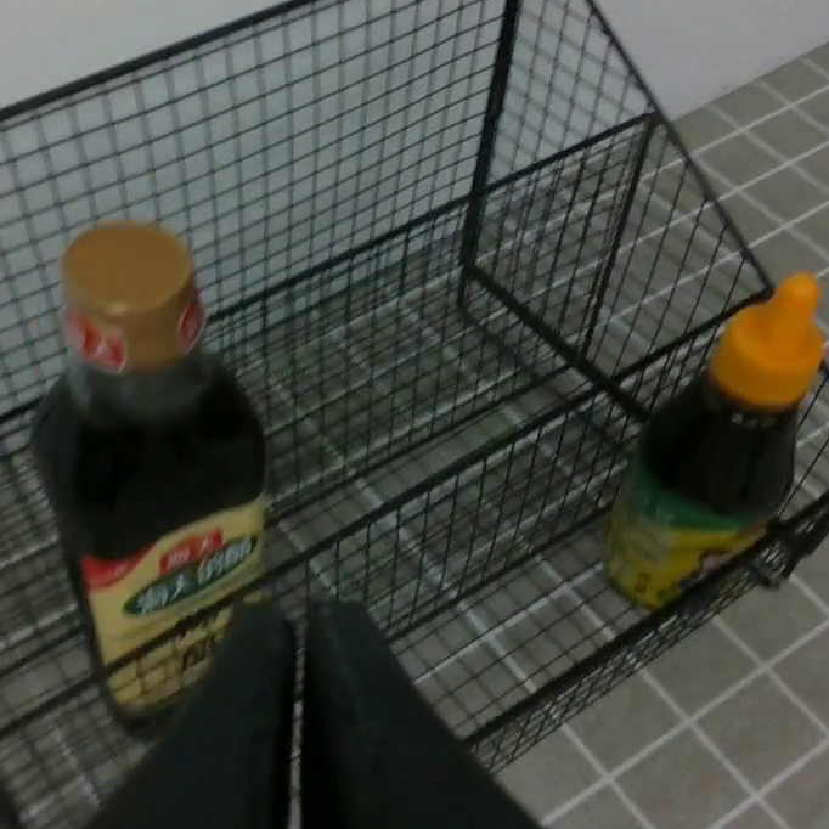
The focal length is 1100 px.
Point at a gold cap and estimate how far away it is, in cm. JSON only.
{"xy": [129, 277], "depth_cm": 27.1}
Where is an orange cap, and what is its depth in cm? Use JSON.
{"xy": [772, 344], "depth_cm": 37.2}
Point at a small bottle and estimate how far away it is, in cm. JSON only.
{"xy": [706, 484], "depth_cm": 41.7}
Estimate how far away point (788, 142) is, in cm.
75.0
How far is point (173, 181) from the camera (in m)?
0.499
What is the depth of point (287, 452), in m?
0.580
